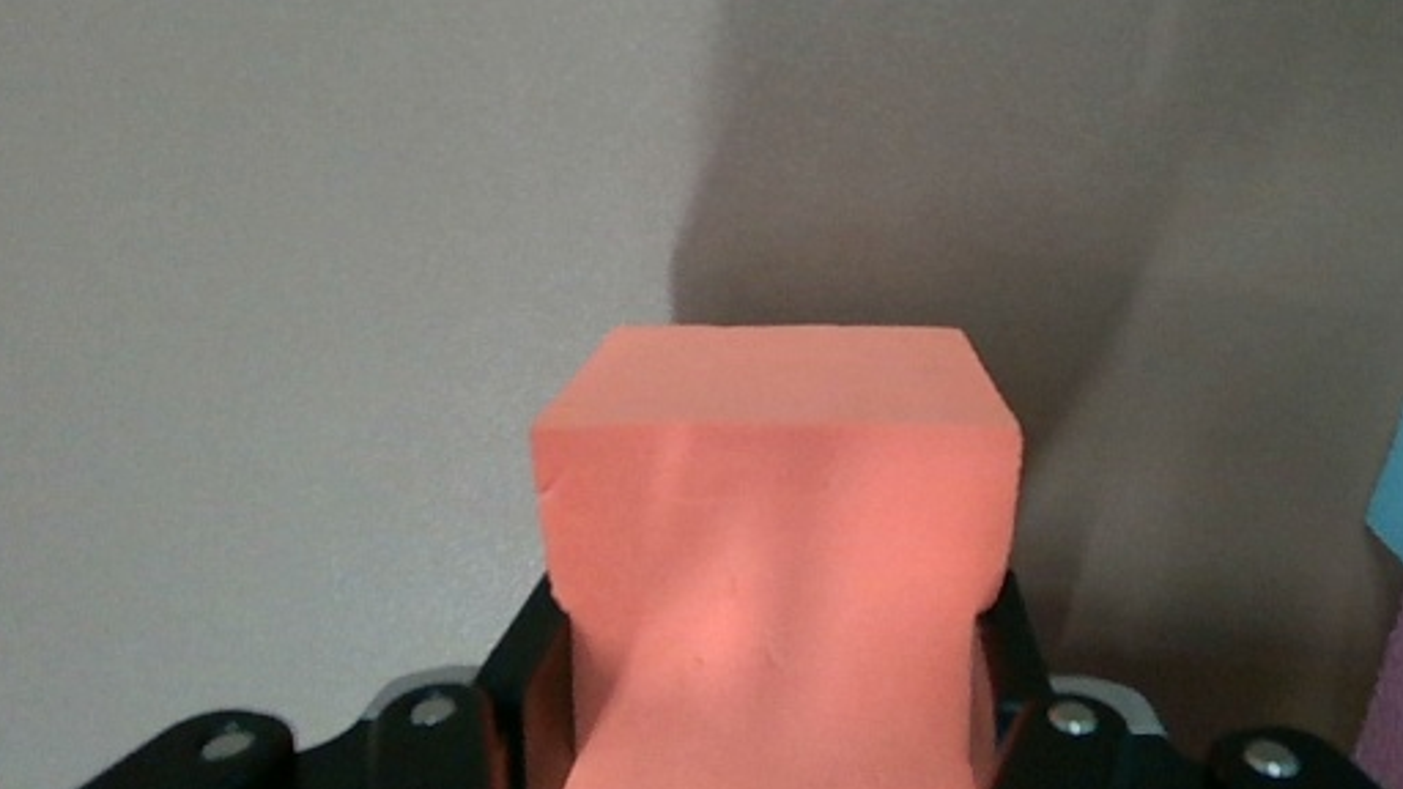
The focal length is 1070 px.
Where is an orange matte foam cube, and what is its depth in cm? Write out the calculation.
Pixel: (779, 499)
Endpoints: (554, 590), (996, 590)
Apparent size = 996 - 554 = 442 px
Real size ≈ 5.6 cm
Depth = focal length × real size / apparent size = 1070 × 5.6 / 442 = 13.6 cm
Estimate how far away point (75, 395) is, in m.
0.219
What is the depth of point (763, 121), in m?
0.198
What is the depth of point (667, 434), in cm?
12.9
